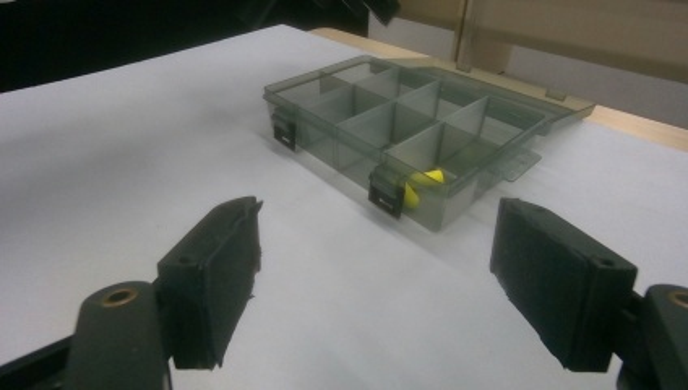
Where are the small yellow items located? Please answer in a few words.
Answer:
Inside a compartment of the container
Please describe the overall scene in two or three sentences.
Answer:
A translucent, grey-green plastic container divided into compartments rests open on a white surface, with small yellow items in one corner compartment. Two dark gripper fingers extend into the foreground from the left and right. The background includes a dark area on the left and a beige structure on the right.
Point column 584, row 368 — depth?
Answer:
Estimated at 7.0 cm.
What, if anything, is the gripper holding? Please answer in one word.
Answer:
Nothing
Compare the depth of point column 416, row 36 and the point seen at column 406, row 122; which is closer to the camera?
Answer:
The point seen at column 406, row 122 is nearer the lens.
